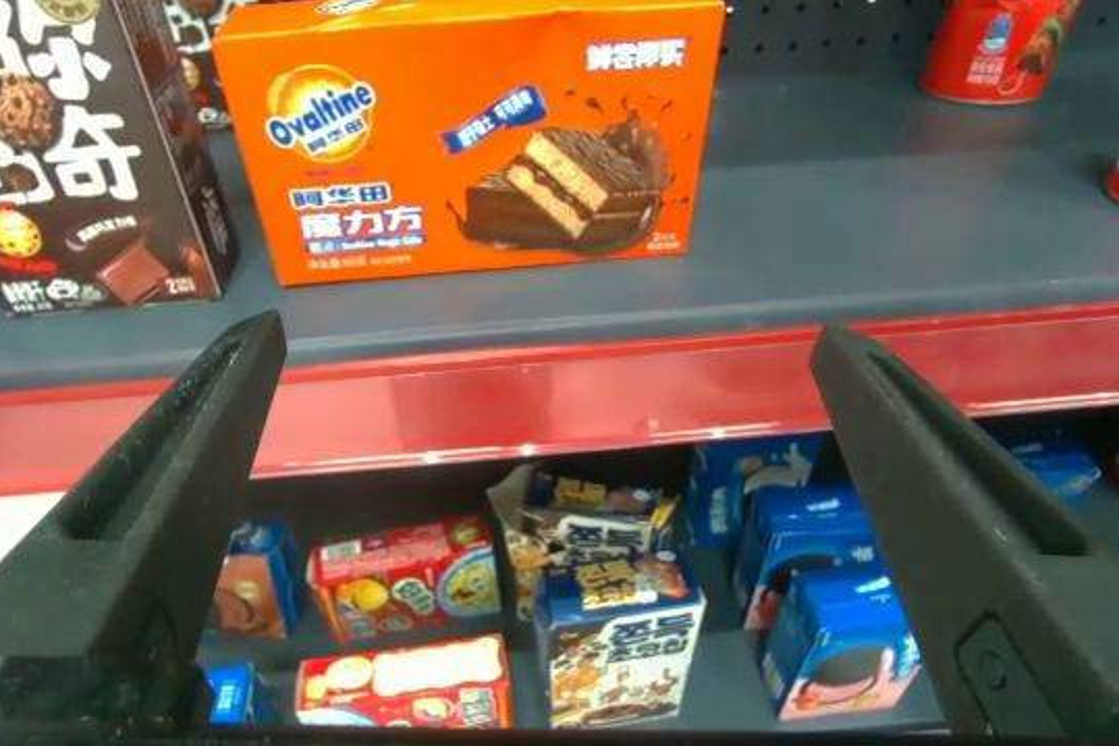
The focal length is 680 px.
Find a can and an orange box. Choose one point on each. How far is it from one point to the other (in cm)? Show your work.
Can: pixel (999, 38), depth ≈ 38.8 cm
Orange box: pixel (474, 129), depth ≈ 24.8 cm
Gap in the image plane ≈ 32.0 cm
Depth gap = 38.8 − 24.8 = 14.0 cm
Distance = √(gap in the image plane² + depth gap²) = √(32.0² + 14.0²) = 34.9 cm
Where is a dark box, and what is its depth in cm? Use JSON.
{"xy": [30, 92], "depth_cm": 22.7}
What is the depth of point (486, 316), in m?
0.263
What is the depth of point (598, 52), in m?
0.233
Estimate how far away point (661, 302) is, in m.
0.263
